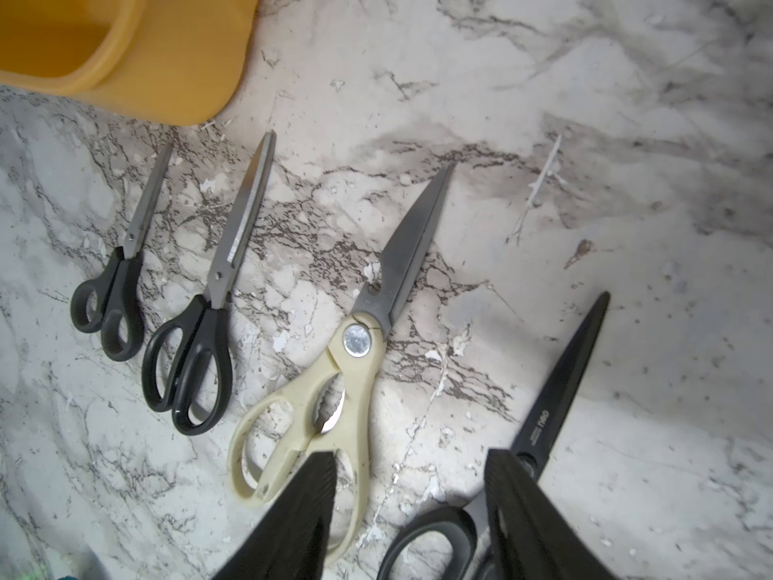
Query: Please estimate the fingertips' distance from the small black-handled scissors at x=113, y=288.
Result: Close to 22.1 cm.
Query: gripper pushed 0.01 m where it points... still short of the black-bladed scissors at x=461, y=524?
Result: yep
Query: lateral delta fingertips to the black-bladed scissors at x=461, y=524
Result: 2.6 cm to the right or so.
